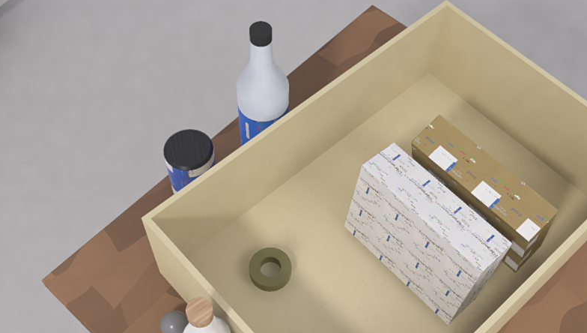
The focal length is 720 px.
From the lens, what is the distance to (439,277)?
97.9 centimetres

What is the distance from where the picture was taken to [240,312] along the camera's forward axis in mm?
1040

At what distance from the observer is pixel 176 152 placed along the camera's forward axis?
1060 mm

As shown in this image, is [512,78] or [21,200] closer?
[512,78]

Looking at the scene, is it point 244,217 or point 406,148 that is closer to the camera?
point 244,217

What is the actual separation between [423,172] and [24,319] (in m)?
1.214

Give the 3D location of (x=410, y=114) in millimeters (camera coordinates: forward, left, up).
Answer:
(1237, -203, 90)

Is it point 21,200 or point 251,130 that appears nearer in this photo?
point 251,130

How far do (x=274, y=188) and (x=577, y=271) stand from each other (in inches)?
19.04

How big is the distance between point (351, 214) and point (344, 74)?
0.689ft

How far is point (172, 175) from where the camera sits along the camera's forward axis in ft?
3.533

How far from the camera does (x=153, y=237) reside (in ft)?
3.111

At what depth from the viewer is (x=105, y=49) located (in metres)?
2.254

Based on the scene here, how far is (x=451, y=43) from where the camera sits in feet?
3.918

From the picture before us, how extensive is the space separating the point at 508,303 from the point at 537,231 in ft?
0.371

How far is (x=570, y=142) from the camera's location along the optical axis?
3.640ft

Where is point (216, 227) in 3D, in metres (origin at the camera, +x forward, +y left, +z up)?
(1.090, 0.117, -0.093)
